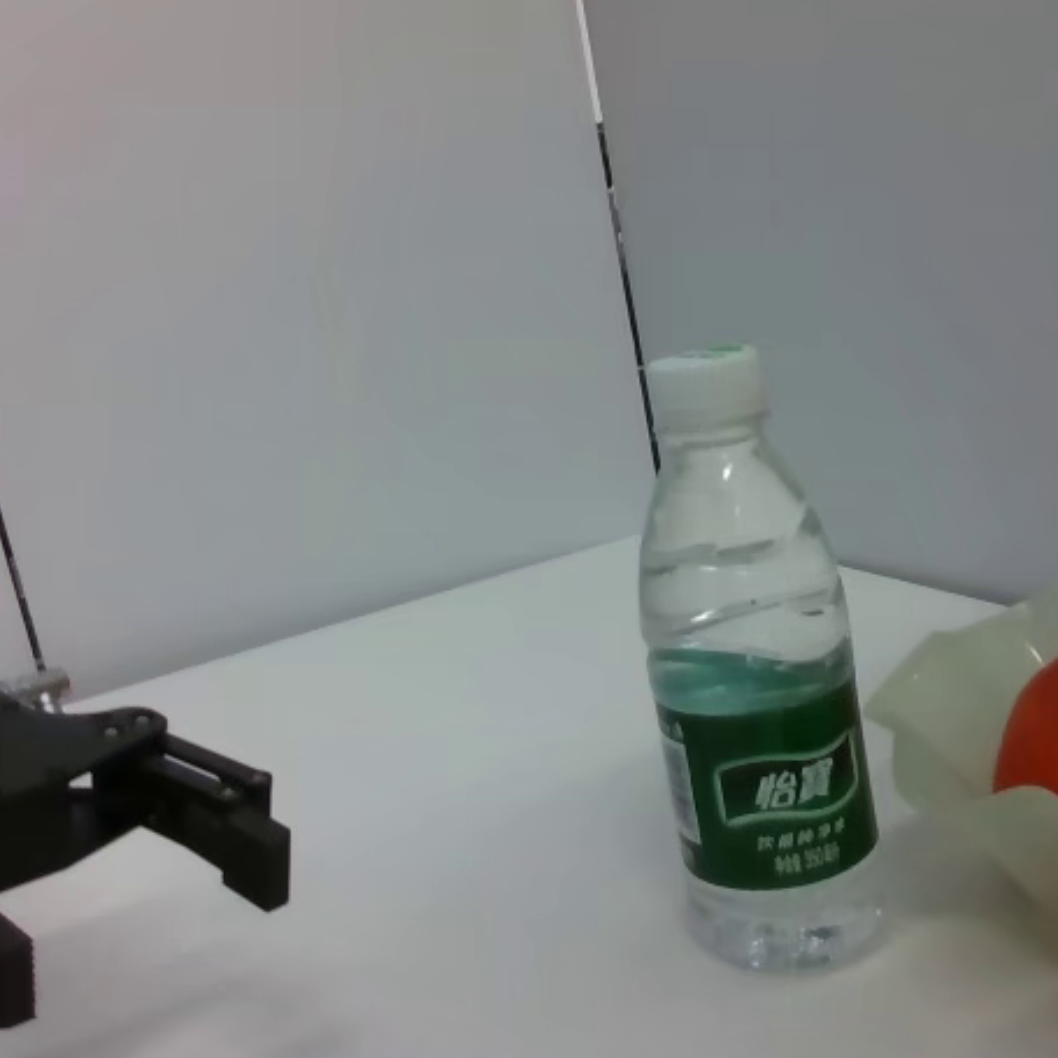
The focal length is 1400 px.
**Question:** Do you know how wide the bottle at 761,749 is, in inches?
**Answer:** That'd be about 2.3 in.

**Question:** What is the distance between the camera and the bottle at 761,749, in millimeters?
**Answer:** That's 386 mm.

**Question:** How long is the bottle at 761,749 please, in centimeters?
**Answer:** 17.6 cm.

